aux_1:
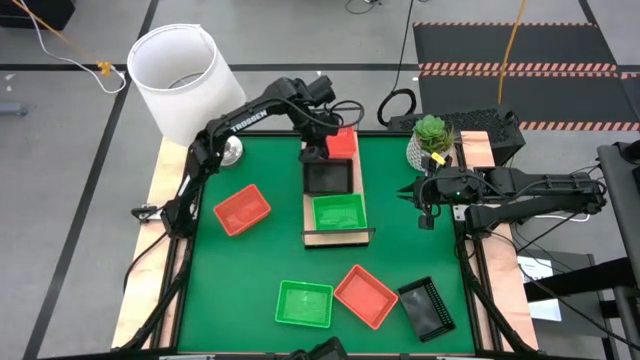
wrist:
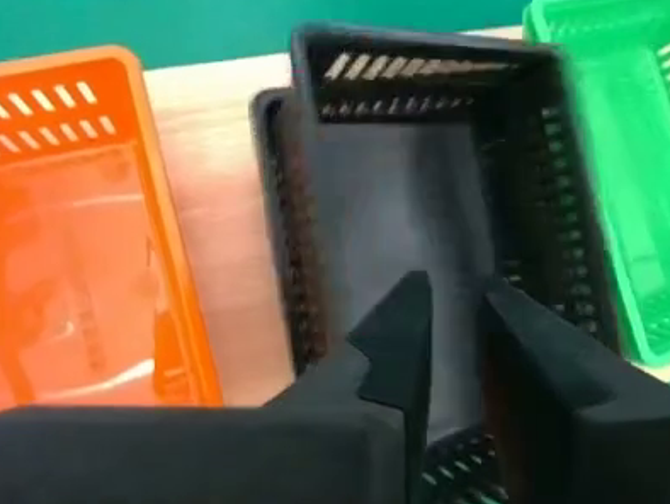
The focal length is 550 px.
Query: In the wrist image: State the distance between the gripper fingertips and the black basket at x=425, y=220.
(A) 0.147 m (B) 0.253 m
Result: A
